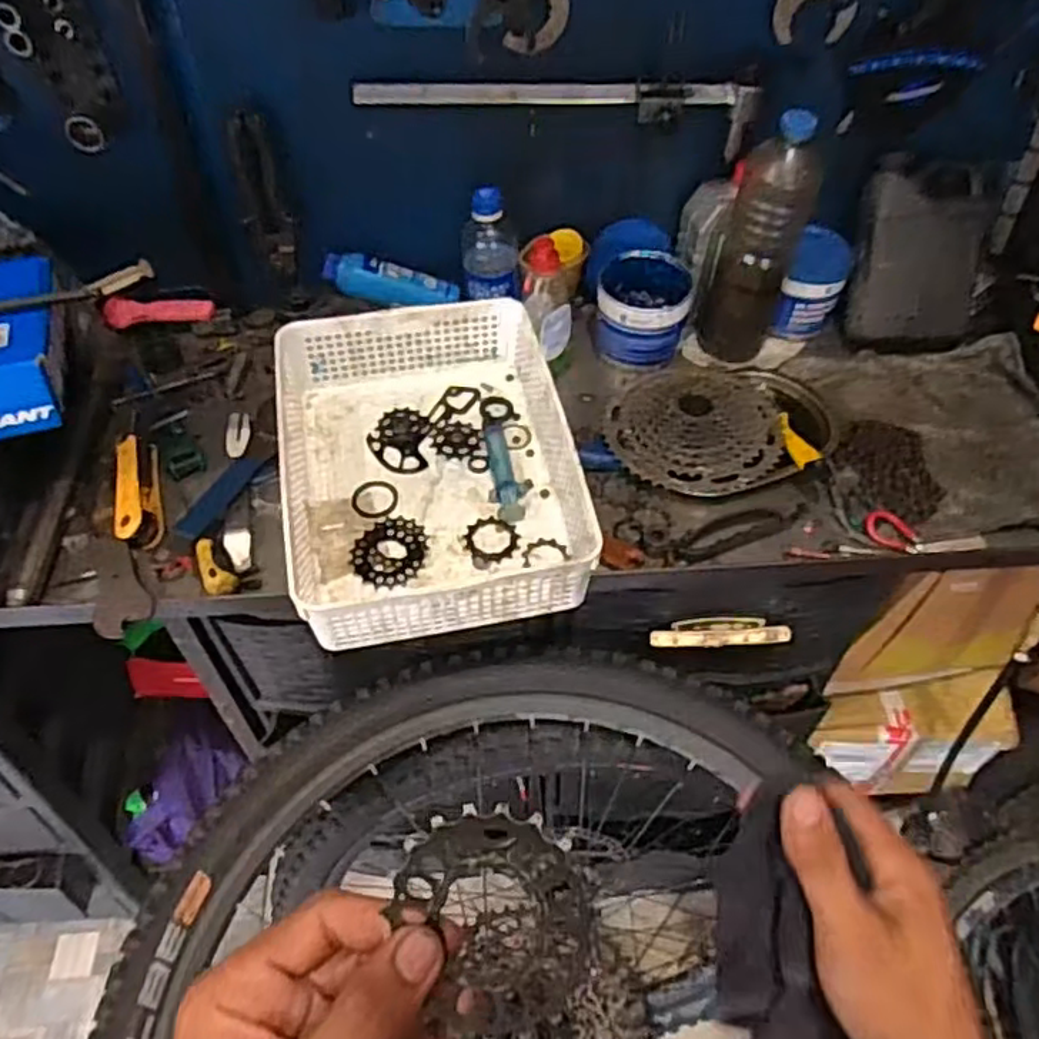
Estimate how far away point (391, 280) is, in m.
0.930
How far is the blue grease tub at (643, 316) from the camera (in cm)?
92.2
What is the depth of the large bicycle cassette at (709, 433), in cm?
84.0
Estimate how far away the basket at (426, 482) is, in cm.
76.3
